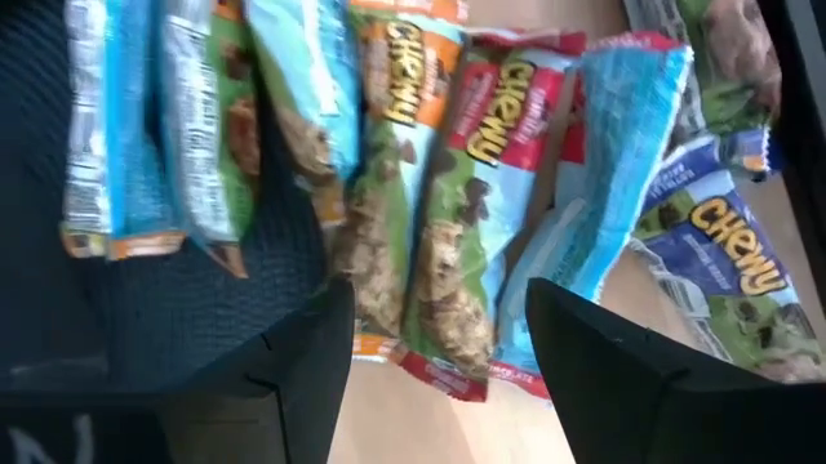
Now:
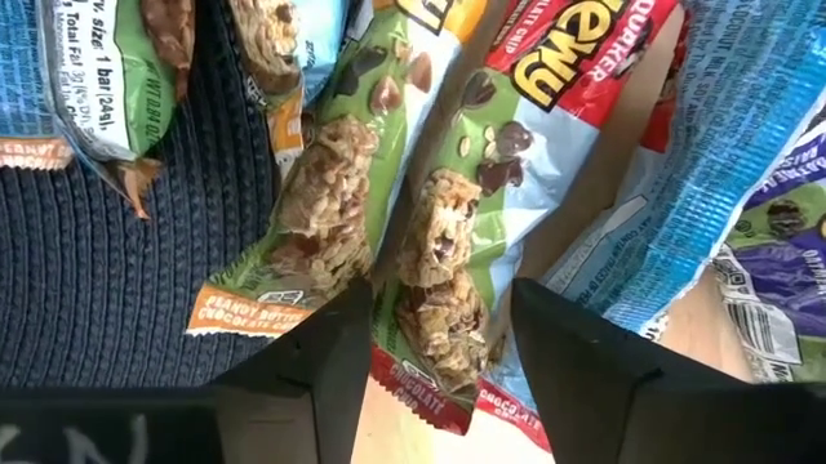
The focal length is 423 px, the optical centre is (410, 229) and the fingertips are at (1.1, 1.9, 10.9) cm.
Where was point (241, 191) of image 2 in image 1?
[297, 251]
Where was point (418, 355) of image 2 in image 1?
[442, 350]
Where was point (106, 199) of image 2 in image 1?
[210, 269]
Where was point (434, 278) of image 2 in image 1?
[441, 292]
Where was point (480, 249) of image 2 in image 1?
[470, 267]
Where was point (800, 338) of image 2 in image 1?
[707, 298]
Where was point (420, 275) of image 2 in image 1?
[431, 292]
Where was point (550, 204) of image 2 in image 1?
[513, 228]
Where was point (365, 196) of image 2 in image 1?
[387, 240]
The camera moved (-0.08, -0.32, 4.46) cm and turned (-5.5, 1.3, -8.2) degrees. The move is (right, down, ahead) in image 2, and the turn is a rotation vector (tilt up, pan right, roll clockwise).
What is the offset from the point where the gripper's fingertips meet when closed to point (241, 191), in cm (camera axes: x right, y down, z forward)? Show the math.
In image 1: (297, 251)
Lens distortion: small
Corrected for the turn = (297, 251) rotated by (5.5, -1.3, 8.2) degrees = (287, 193)
Parallax in x = 287 − 241 = 46 px
Pixels from centre = 287 − 410 = -123 px
Depth = (focal length × move right − pixels from centre × move ahead) ÷ parallax = (423 × (-0.08) − (-123) × 4.46) ÷ 46 = (-33.84 − (-548.58)) ÷ 46 = 514.74 ÷ 46 = 11.2 cm
Right of the camera = (x − centre x) × depth ÷ focal length = (241 − 410) × 11.2 ÷ 423 = -4.5 cm
Down from the camera = (y − centre y) × depth ÷ focal length = (191 − 229) × 11.2 ÷ 423 = -1.0 cm
From the fingertips = (right, down, depth) − fingertips = (-4.5, -1.0, 11.2) − (1.1, 1.9, 10.9) = (-5.6, -2.9, 0.3) cm
Would closing now pinch that exact spot? no
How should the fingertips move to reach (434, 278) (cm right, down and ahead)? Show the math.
In image 1: (441, 292)
Lens distortion: small
Corrected for the turn = (441, 292) rotated by (5.5, -1.3, 8.2) degrees = (425, 254)
Parallax in y = 254 − 278 = -24 px
Pixels from centre = 254 − 229 = 25 px
Depth = (focal length × move down − pixels from centre × move ahead) ÷ parallax = (423 × (-0.32) − 25 × 4.46) ÷ (-24) = (-135.36 − 111.5) ÷ (-24) = -246.86 ÷ (-24) = 10.3 cm
Right of the camera = (x − centre x) × depth ÷ focal length = (434 − 410) × 10.3 ÷ 423 = 0.6 cm
Down from the camera = (y − centre y) × depth ÷ focal length = (278 − 229) × 10.3 ÷ 423 = 1.2 cm
From the fingertips = (right, down, depth) − fingertips = (0.6, 1.2, 10.3) − (1.1, 1.9, 10.9) = (-0.5, -0.7, -0.6) cm
Would closing now pinch that exact spot? yes
